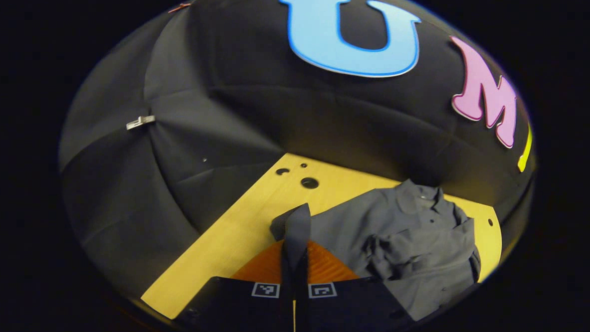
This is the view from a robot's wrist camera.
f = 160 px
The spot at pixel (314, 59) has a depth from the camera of two hundred eighty-five millimetres.
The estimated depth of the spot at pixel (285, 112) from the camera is four hundred thirty-seven millimetres.
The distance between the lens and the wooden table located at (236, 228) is three hundred twenty-one millimetres.
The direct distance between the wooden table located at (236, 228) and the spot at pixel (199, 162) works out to three hundred forty-eight millimetres.
